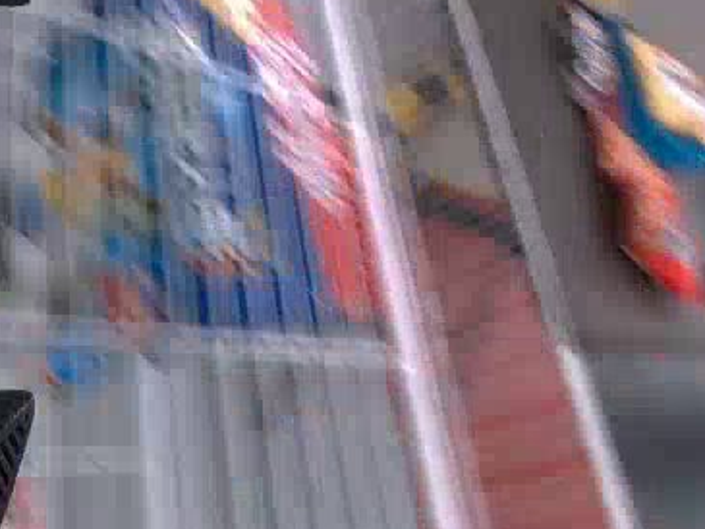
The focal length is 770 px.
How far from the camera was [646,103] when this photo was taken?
1345 millimetres

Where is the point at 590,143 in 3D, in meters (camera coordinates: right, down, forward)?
(0.399, -0.205, 1.278)

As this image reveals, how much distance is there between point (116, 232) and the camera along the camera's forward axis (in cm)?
45.7

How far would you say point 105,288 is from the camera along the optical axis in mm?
454

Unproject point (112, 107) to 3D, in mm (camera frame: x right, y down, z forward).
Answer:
(-152, -100, 471)

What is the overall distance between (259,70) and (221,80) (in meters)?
0.03

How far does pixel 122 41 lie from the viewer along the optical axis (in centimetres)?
47.5

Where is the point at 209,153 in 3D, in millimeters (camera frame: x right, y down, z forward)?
(-87, -68, 458)

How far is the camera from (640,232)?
1157mm

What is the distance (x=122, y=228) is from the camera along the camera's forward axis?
1.495 feet

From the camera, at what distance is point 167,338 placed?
0.44m

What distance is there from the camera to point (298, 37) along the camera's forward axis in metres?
0.52

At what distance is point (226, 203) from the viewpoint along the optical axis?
45.3 centimetres
